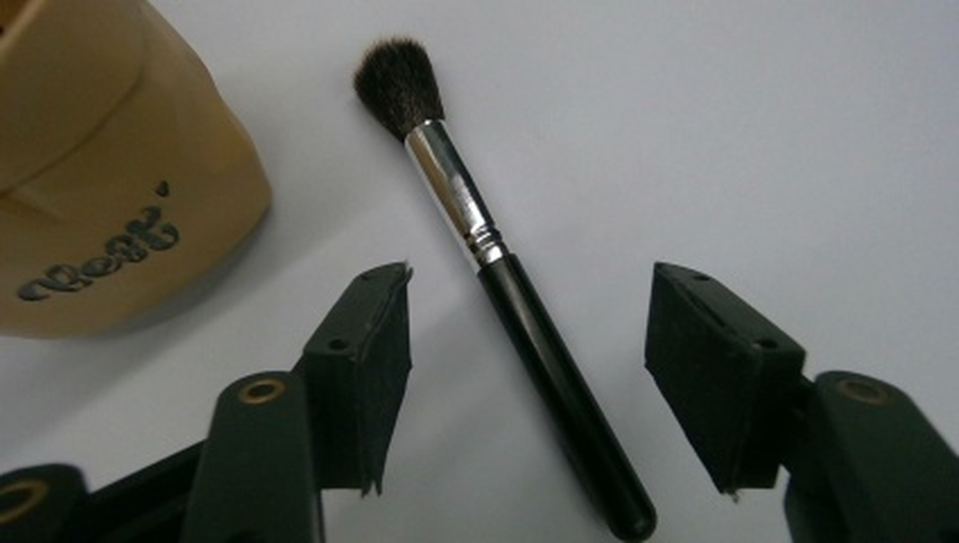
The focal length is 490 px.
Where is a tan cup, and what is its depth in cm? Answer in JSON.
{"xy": [134, 188], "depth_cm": 10.0}
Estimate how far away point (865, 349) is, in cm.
12.9
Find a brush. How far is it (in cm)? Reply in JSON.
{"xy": [394, 80], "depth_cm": 14.1}
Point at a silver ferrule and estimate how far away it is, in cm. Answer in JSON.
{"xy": [430, 150], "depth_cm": 13.7}
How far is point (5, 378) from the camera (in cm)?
13.2
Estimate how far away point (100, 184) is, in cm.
9.4
